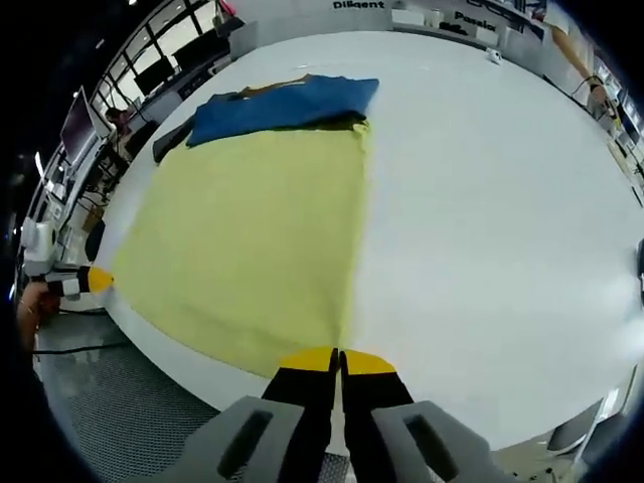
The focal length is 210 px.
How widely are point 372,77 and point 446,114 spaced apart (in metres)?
0.15

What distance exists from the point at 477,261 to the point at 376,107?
0.21m

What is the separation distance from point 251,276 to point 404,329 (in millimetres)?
117

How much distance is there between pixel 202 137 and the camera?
0.826 feet

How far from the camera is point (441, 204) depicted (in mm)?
154

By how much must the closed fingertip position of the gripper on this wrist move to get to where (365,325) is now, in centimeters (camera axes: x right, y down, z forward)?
(0.8, -0.8, 0.2)

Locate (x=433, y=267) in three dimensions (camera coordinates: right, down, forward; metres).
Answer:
(0.068, 0.010, 0.137)

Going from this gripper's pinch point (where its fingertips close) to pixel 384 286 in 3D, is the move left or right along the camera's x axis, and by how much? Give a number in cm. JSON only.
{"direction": "right", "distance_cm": 2.2}

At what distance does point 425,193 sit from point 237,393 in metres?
0.22

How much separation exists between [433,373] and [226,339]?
0.15m

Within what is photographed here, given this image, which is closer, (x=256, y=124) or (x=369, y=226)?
(x=369, y=226)

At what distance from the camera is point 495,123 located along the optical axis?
190mm

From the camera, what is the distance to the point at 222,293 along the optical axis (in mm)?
152

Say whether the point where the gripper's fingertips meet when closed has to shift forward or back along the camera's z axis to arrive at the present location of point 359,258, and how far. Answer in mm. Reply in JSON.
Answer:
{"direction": "forward", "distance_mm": 19}

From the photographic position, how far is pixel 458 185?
0.16 m

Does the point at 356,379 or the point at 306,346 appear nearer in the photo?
the point at 356,379

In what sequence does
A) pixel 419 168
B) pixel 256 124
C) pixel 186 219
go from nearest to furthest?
pixel 419 168
pixel 186 219
pixel 256 124

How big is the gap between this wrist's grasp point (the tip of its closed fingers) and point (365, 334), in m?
0.009

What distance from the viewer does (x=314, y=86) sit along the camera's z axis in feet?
0.83

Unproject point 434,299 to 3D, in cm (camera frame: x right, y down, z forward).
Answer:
(6.6, 3.1, 12.8)

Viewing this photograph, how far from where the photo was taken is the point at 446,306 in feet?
0.41

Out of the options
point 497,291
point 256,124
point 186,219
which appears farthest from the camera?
point 256,124

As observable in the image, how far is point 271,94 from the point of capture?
10.04 inches

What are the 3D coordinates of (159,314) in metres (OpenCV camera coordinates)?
(-0.179, 0.064, 0.154)

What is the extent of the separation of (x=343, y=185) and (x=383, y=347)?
12.9 cm

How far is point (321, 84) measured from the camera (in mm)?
255
